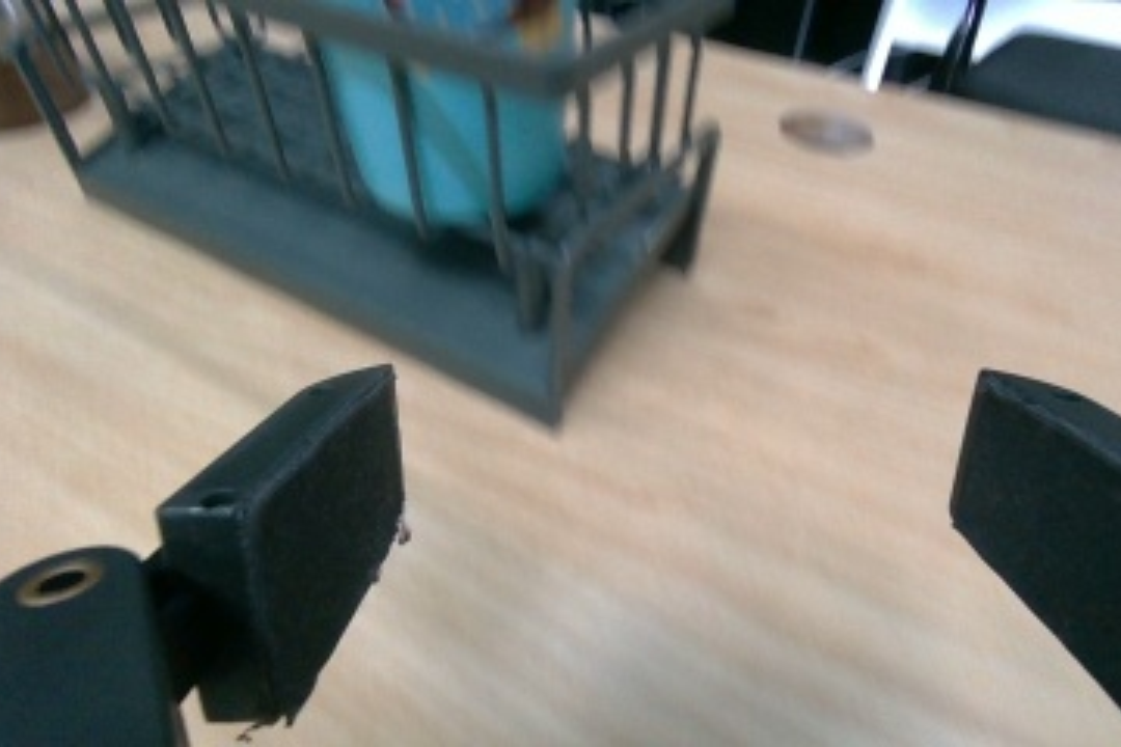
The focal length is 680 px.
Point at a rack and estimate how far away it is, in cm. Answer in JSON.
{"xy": [219, 157], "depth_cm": 25.3}
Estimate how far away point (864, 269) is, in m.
0.262
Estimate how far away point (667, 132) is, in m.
0.344
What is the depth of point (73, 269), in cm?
23.9
